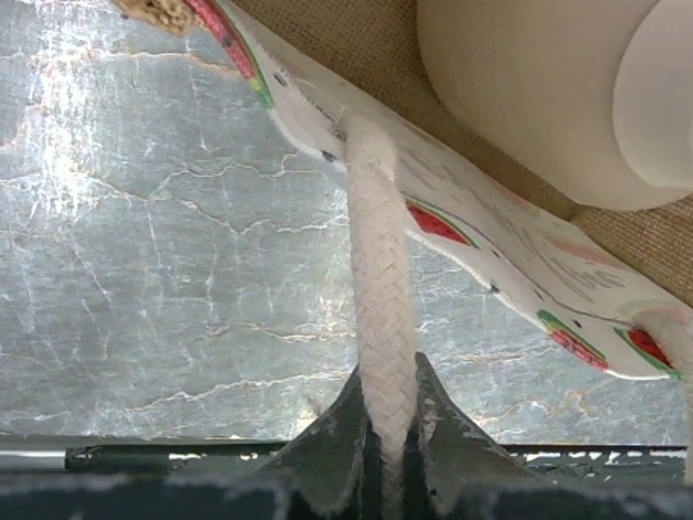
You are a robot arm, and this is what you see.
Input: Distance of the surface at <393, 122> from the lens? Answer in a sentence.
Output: The surface at <393, 122> sits about 23.6 cm away.
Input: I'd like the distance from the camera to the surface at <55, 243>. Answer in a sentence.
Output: I'd estimate 25.3 cm.
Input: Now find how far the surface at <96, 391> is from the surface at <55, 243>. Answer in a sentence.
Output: It comes to 7.4 cm.
